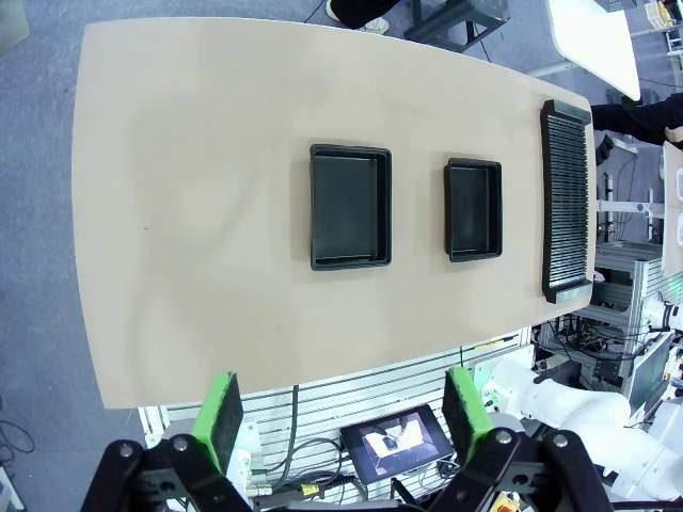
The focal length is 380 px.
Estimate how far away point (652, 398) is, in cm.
167.2
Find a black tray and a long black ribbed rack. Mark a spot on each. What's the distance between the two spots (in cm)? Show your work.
Black tray: at (349, 176), depth ≈ 60.8 cm
Long black ribbed rack: at (562, 122), depth ≈ 78.2 cm
Difference in the image plane ≈ 56.0 cm
Depth difference = 78.2 − 60.8 = 17.4 cm
Straight-line distance = √(difference in the image plane² + depth difference²) = √(56.0² + 17.4²) = 58.6 cm
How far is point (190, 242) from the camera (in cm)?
52.4
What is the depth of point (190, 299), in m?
0.54
